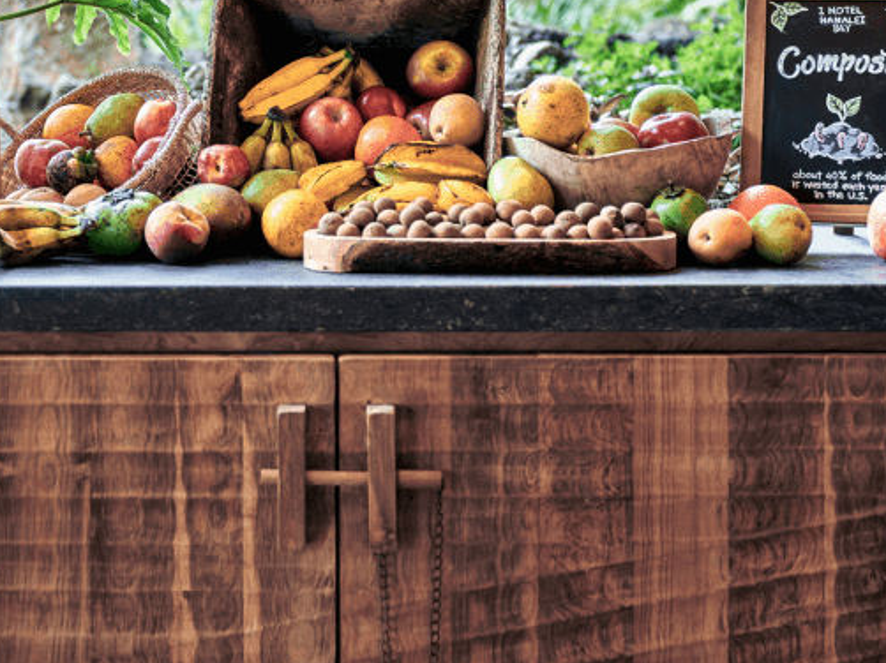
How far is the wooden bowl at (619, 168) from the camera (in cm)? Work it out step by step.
Edge pixels: (505, 147), (732, 140)
True size ≈ 28.0 cm
Size in pixels = √((732 − 505)² + (147 − 140)²) = 227 px
Focal length ≈ 1110 px
Depth = focal length × true size ÷ size in pixels = 1110 × 28.0 ÷ 227 = 136.9 cm
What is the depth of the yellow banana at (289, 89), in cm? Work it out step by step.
Edge pixels: (244, 119), (350, 50)
True size ≈ 17.4 cm
Size in pixels = √((350 − 244)² + (119 − 50)²) = 126 px
Depth = focal length × true size ÷ size in pixels = 1110 × 17.4 ÷ 126 = 153.3 cm
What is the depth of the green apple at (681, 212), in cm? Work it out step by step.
Edge pixels: (657, 194), (694, 220)
True size ≈ 5.4 cm
Size in pixels = √((694 − 657)² + (220 − 194)²) = 45 px
Depth = focal length × true size ÷ size in pixels = 1110 × 5.4 ÷ 45 = 133.2 cm
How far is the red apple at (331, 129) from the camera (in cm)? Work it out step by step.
Edge pixels: (331, 96), (331, 161)
True size ≈ 8.9 cm
Size in pixels = 161 − 96 = 65 px
Depth = focal length × true size ÷ size in pixels = 1110 × 8.9 ÷ 65 = 152.0 cm
